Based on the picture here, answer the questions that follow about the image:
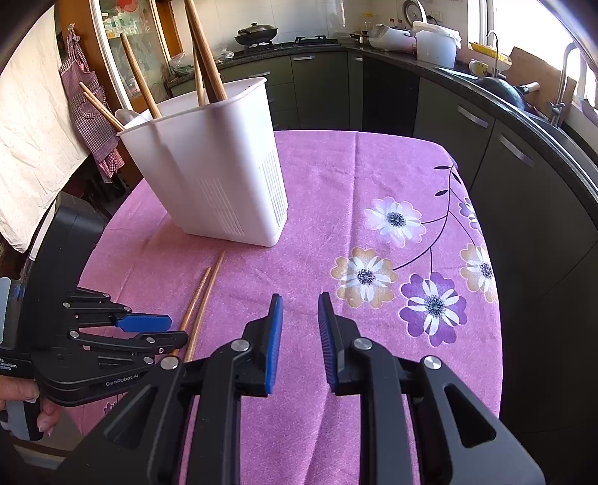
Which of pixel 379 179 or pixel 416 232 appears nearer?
pixel 416 232

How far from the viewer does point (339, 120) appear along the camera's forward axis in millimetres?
1622

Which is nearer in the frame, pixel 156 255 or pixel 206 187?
pixel 206 187

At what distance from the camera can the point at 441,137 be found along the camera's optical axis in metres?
0.638

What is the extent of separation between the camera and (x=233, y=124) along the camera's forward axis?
5.02 inches

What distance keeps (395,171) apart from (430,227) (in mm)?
107

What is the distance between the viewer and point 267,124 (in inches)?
6.35

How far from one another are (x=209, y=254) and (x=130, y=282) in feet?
0.404

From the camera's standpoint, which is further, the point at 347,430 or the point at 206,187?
the point at 206,187

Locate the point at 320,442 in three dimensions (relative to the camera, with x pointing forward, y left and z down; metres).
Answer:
(0.127, -0.018, 0.150)

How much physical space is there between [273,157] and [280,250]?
97 mm

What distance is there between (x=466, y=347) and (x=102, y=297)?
0.326m

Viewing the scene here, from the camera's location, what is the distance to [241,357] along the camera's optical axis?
0.241ft

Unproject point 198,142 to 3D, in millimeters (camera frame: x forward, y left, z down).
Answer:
(142, 71, -74)

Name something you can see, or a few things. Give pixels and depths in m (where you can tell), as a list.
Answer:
- round table (373, 179): 0.291 m
- pan (258, 31)
- holder (209, 164): 0.159 m
- loose chopsticks (206, 299): 0.212 m

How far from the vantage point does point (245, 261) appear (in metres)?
0.237

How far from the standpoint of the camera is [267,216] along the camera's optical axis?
0.206 metres

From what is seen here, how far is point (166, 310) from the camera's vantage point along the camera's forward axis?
211 millimetres
